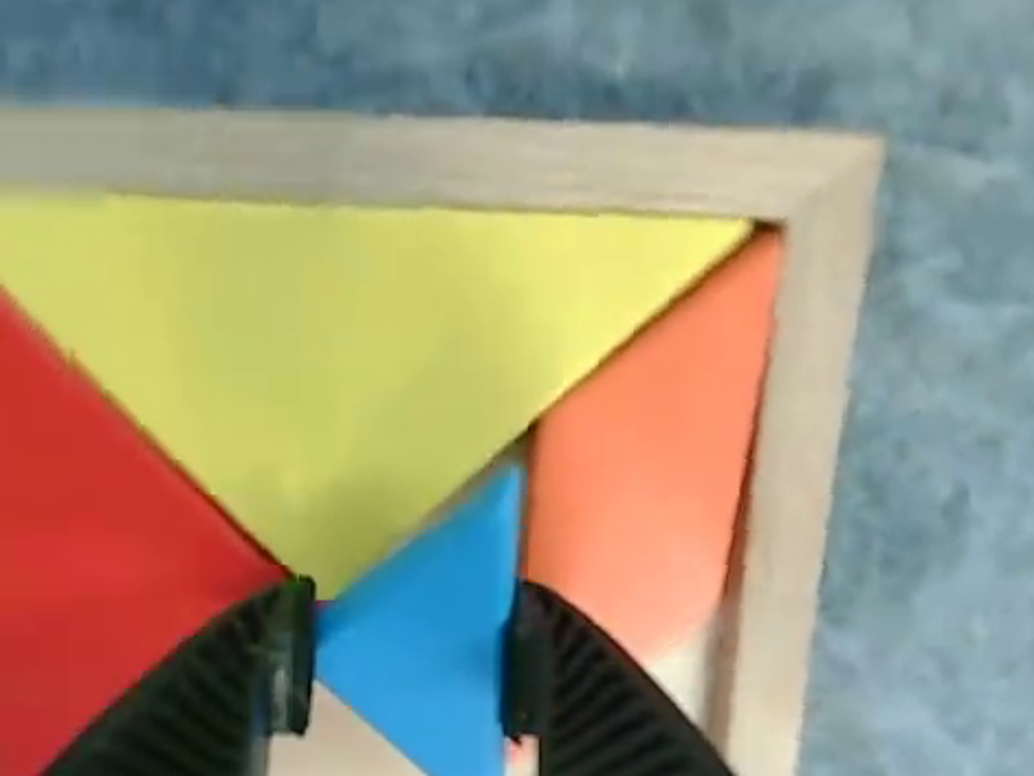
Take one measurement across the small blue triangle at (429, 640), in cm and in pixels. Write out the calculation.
Real size ~ 2.2 cm
Edge pixels: (318, 632), (505, 646)
Apparent size = sqrt((505 - 318)**2 + (646 - 632)**2) = 188 px
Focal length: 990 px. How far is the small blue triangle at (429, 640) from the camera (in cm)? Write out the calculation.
Distance = focal length * real size / apparent size = 990 * 2.2 / 188 = 11.6 cm
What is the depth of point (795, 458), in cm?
12.1
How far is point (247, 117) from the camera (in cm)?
11.3
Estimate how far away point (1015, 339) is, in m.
0.123
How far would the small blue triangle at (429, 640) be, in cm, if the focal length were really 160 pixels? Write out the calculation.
Distance = focal length * real size / apparent size = 160 * 2.2 / 188 = 1.9 cm
